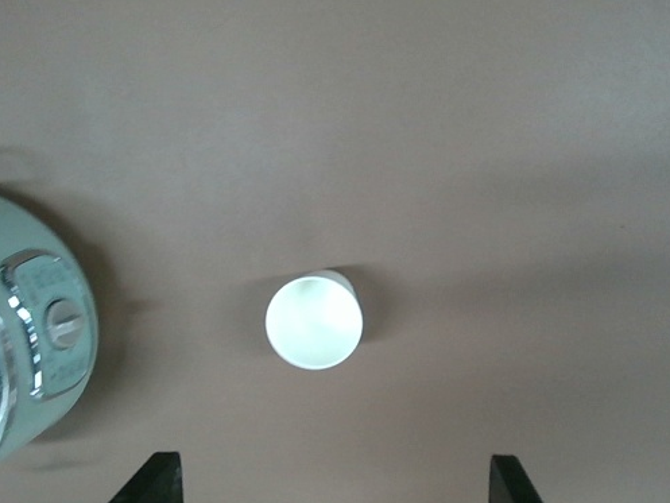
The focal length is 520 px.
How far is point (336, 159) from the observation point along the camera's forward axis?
47.8cm

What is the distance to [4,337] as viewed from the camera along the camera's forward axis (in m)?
0.39

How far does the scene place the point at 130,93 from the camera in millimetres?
485

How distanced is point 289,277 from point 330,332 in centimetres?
8.4

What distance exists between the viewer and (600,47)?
0.44m

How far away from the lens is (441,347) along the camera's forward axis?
497 millimetres

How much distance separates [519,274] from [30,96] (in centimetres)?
47.4

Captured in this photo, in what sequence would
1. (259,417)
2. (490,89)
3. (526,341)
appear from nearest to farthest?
(490,89)
(526,341)
(259,417)

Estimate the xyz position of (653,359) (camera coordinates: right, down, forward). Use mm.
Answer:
(309, 104, 480)

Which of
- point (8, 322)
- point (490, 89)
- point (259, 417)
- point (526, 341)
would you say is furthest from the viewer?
point (259, 417)

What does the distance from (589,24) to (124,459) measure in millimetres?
608

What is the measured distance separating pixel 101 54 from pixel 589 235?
1.530 ft

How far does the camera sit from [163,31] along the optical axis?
18.66 inches

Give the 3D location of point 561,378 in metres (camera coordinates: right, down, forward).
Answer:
(0.222, 0.124, 0.491)

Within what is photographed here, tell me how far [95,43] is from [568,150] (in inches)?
16.83

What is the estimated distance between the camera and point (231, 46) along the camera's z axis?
471mm

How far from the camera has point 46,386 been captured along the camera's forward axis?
0.42 meters

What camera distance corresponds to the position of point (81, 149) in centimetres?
49.7

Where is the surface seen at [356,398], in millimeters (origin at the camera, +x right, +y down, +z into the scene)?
(22, 147, 513)

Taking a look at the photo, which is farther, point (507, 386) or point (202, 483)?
point (202, 483)

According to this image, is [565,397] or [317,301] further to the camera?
[565,397]

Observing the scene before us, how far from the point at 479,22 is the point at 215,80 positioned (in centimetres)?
23.4

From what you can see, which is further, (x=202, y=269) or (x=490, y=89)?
(x=202, y=269)
